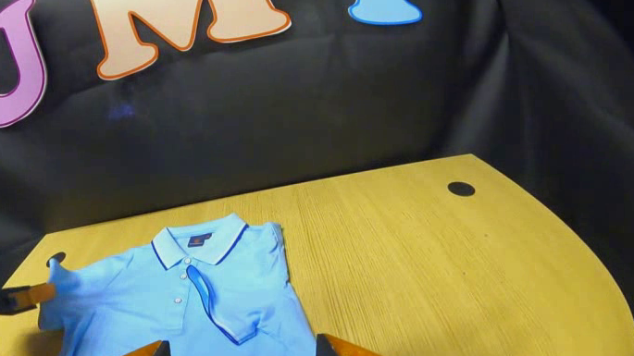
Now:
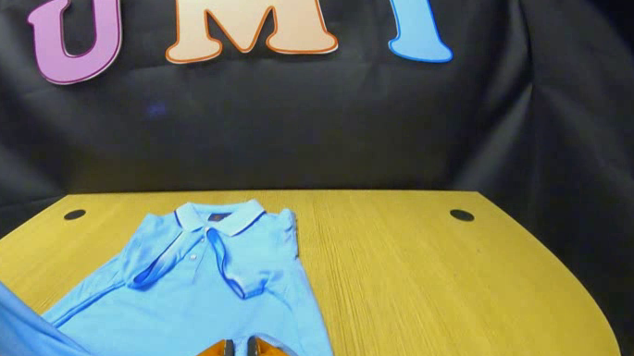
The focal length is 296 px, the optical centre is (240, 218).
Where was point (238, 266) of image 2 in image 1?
[226, 305]
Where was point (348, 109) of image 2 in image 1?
[315, 91]
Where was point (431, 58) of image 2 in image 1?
[399, 20]
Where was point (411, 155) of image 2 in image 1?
[394, 129]
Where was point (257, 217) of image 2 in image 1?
[239, 234]
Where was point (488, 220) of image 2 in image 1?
[489, 190]
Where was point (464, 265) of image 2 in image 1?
[472, 260]
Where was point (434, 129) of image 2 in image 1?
[415, 97]
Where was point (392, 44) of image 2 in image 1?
[353, 11]
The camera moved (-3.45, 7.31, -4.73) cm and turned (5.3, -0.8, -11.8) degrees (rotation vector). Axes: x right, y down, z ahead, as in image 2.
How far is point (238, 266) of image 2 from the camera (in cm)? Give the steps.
Match in image 1: (226, 305)
Lens distortion: too large to triangulate
Estimated depth ~ 37.4 cm
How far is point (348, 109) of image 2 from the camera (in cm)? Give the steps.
Match in image 1: (315, 91)
Lens distortion: too large to triangulate
Estimated depth ~ 54.2 cm
